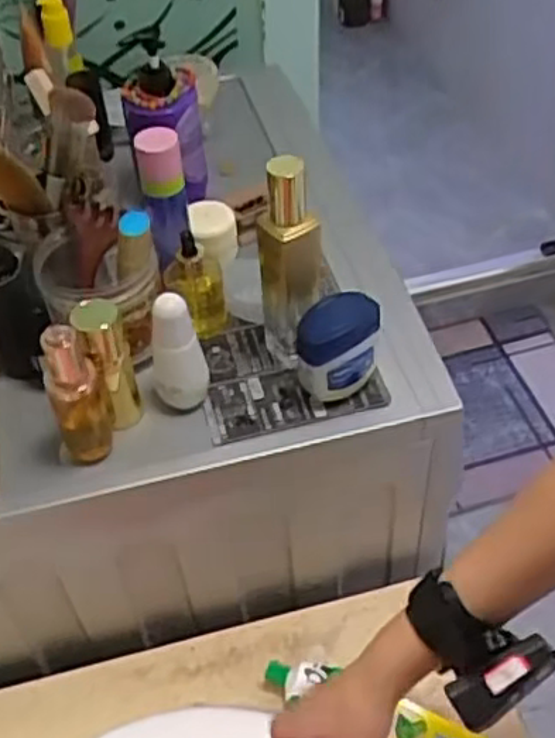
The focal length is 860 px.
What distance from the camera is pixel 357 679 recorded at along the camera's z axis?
21.73 inches

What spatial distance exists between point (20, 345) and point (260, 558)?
28.9 centimetres

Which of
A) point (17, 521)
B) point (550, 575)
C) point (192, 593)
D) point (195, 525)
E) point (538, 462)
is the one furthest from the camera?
point (538, 462)

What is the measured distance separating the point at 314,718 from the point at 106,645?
1.040 ft

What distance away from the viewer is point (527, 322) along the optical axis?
208.7 centimetres

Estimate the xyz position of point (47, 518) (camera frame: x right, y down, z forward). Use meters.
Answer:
(-0.176, 0.115, 0.657)

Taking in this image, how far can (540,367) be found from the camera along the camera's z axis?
1.975 m

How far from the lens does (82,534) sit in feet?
2.265

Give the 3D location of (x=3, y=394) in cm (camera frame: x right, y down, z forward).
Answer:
(-23.3, 2.2, 73.2)

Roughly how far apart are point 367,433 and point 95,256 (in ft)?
0.941

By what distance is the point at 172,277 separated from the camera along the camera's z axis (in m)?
0.757

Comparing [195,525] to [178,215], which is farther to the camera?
[178,215]

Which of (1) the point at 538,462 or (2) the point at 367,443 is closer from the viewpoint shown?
(2) the point at 367,443

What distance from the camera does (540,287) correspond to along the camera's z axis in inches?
81.32

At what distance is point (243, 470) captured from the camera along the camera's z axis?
0.681m

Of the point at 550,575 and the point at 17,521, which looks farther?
the point at 17,521

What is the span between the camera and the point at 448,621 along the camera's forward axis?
540 millimetres

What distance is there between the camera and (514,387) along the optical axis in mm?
1932

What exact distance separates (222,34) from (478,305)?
94.4 cm

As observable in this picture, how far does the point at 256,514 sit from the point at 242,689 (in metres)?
0.165

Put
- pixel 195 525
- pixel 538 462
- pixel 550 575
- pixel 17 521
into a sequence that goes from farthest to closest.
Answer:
pixel 538 462
pixel 195 525
pixel 17 521
pixel 550 575

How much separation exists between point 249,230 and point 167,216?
8.2 centimetres

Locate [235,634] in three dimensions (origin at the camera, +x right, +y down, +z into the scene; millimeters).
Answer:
(-40, 249, 806)
